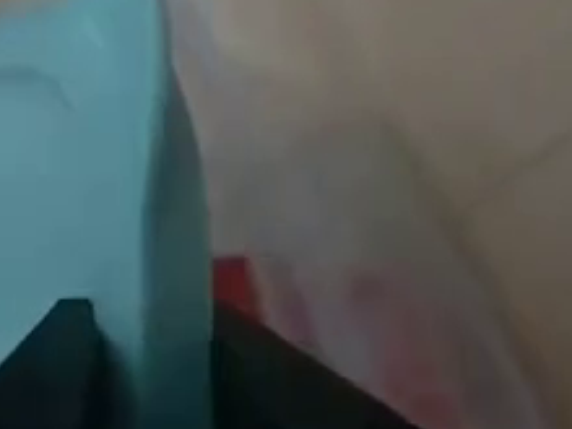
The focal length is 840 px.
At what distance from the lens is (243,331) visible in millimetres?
97

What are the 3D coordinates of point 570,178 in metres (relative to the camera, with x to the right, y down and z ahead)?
(0.050, -0.007, 0.168)

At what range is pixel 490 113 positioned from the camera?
181 mm

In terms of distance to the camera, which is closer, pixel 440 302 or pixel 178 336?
pixel 178 336

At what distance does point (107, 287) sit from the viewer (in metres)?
0.101

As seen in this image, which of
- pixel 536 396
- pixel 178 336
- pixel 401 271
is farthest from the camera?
pixel 401 271

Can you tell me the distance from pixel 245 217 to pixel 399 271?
0.174ft

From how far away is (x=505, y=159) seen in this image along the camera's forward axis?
0.178 metres

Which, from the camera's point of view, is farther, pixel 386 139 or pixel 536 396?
pixel 386 139

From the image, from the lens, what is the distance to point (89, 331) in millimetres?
93

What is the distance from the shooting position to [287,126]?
8.79 inches

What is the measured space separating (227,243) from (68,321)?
0.471 feet

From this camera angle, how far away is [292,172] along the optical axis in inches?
8.67

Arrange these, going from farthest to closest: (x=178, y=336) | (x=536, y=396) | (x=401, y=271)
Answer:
(x=401, y=271) → (x=536, y=396) → (x=178, y=336)

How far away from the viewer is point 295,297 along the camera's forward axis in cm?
21.7

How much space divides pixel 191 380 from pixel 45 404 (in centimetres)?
2.6

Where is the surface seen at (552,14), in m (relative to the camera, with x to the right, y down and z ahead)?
(0.049, -0.038, 0.173)

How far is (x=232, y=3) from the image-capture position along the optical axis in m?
0.244

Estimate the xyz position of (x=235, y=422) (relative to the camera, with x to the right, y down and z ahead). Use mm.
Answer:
(-6, 22, 90)

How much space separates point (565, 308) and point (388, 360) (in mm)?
41

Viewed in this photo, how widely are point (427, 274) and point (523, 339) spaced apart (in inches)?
0.96

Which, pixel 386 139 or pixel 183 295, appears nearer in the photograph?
pixel 183 295

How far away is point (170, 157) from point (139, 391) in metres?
0.028
